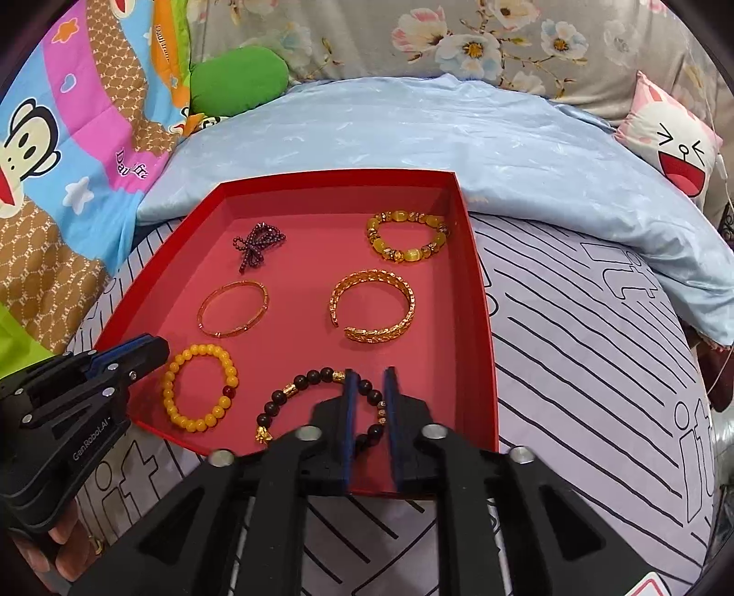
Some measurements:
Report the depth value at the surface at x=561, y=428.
The z-distance from the camera to the surface at x=561, y=428 is 12.5 centimetres.
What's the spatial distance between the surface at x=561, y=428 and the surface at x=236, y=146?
The distance of the surface at x=561, y=428 from the surface at x=236, y=146 is about 53.2 centimetres.
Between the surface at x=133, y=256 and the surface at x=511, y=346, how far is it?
The straight-line distance between the surface at x=511, y=346 and the surface at x=133, y=256 is 42.8 centimetres.
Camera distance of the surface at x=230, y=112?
In this image, the depth of the surface at x=230, y=112 is roughly 62.9 centimetres.
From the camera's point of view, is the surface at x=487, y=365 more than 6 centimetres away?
yes
